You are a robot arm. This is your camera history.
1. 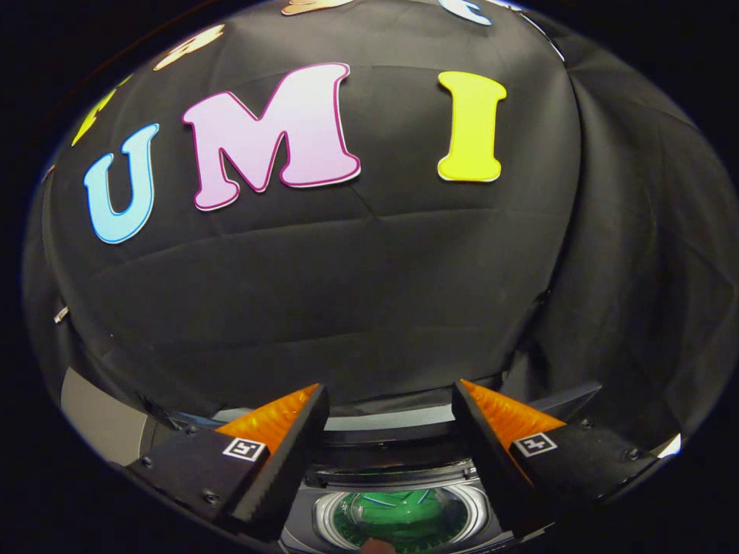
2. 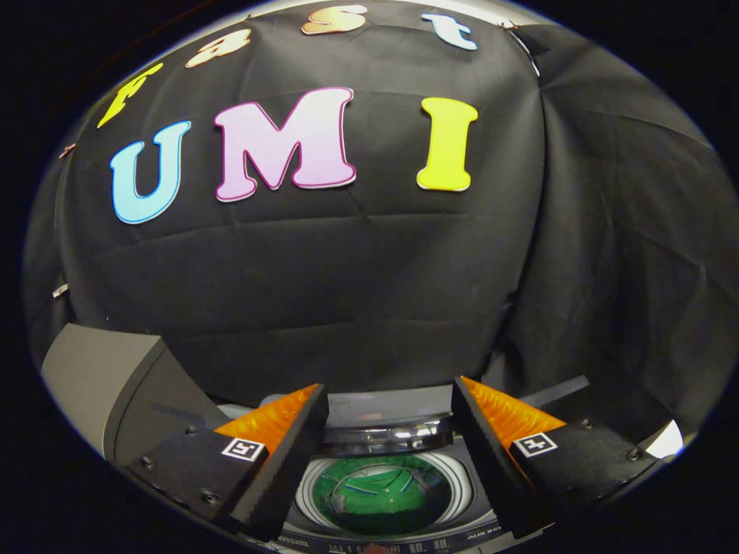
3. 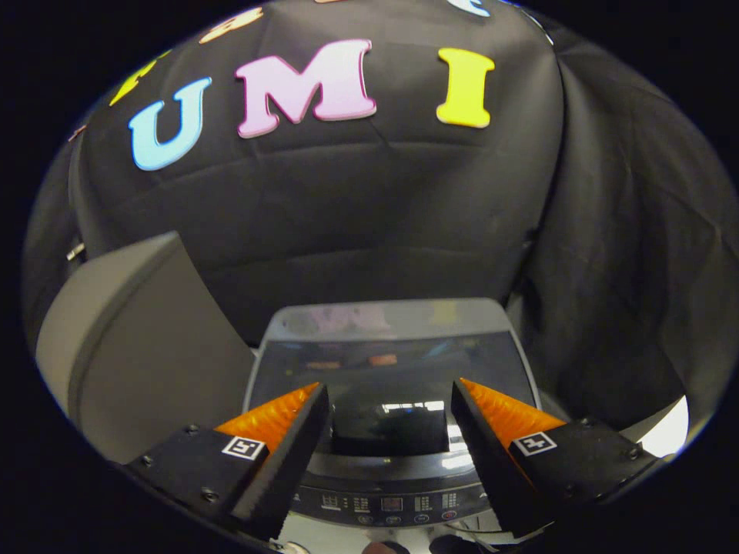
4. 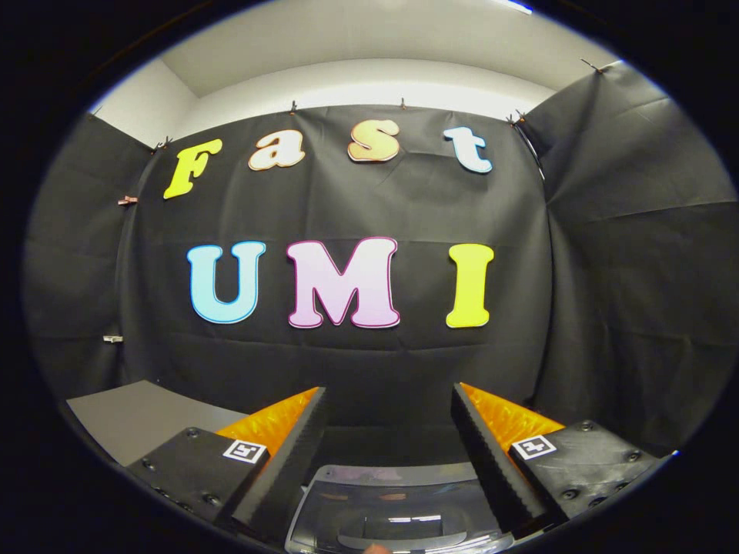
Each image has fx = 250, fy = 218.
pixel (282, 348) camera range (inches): 31.0
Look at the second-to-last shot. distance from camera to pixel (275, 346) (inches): 14.3
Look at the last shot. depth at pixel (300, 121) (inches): 34.7
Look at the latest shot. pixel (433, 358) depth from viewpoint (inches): 30.5
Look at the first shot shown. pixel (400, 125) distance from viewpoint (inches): 16.5
